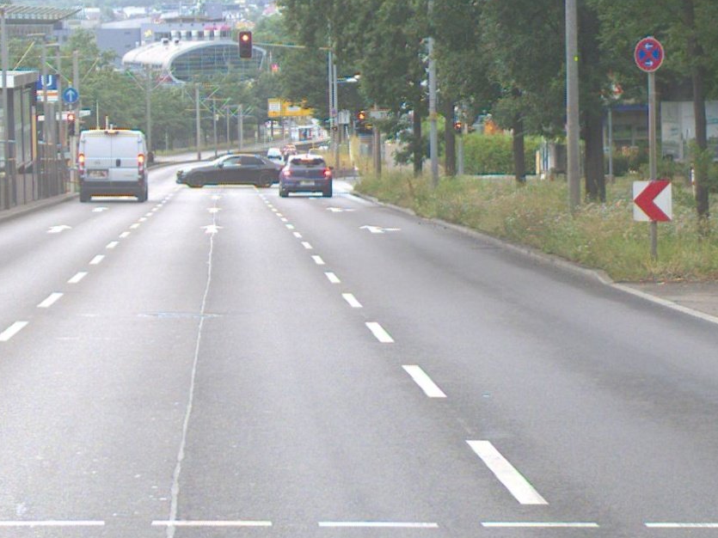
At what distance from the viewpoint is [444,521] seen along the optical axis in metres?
12.8

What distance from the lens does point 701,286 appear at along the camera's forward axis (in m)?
34.7

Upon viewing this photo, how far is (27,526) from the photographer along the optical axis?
12429 millimetres

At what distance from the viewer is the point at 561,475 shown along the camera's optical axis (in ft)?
48.5

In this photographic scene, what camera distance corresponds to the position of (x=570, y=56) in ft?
160

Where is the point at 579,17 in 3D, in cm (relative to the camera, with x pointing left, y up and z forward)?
(-370, 419, 4952)

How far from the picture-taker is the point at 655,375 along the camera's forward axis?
21428 millimetres

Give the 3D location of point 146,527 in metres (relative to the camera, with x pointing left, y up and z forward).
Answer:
(0.90, -1.09, 12.50)

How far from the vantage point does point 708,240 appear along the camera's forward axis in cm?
3797

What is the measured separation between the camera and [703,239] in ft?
124

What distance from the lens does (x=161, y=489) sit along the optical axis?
14.1 m

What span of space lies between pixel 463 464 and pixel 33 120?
196ft

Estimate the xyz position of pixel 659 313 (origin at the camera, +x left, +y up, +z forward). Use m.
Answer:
(-3.01, -0.44, 29.62)
